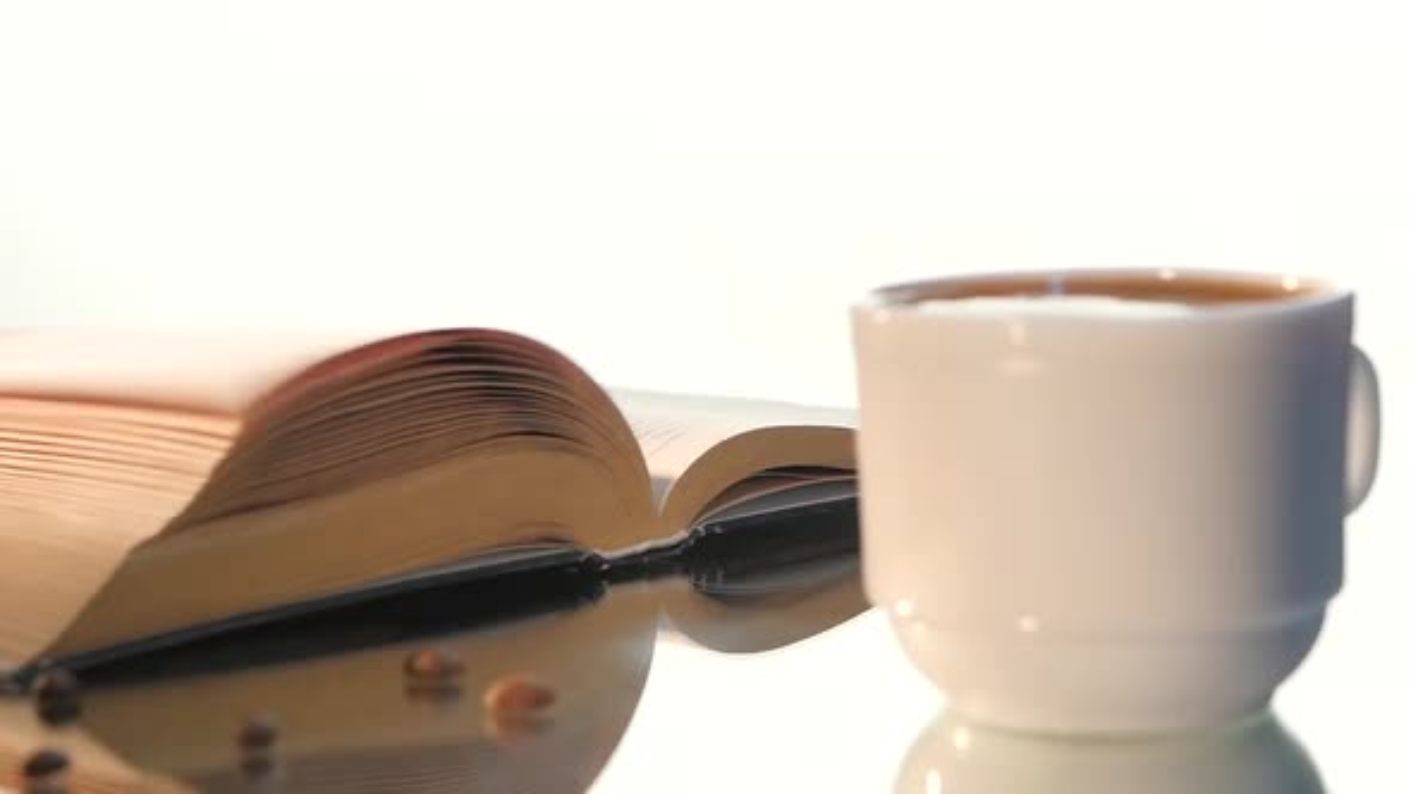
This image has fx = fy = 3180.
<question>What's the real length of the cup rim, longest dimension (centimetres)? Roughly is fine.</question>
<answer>approx. 9cm</answer>
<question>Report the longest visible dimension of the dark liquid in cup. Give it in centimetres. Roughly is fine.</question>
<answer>approx. 8cm</answer>
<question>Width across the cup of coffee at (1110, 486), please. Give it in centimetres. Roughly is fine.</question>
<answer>approx. 8cm</answer>
